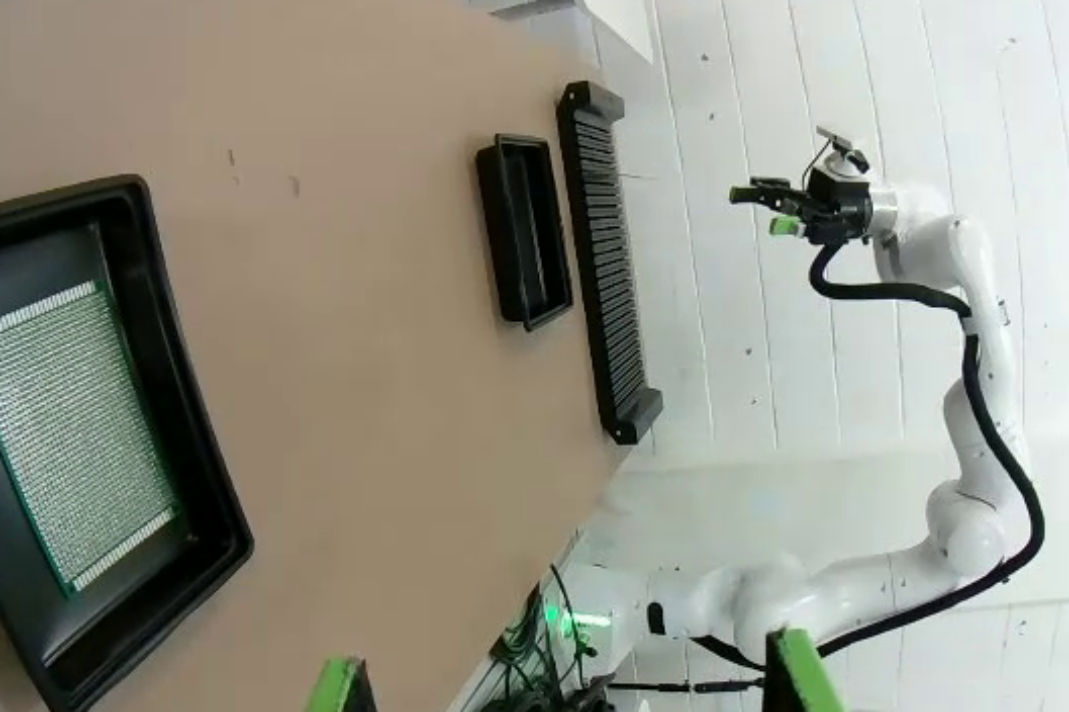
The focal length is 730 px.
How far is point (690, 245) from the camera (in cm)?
203.9
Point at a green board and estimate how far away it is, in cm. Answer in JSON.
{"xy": [65, 435], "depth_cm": 25.4}
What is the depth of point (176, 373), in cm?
28.9
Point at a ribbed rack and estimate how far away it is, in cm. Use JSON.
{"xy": [611, 261], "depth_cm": 98.1}
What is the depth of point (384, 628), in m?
0.479
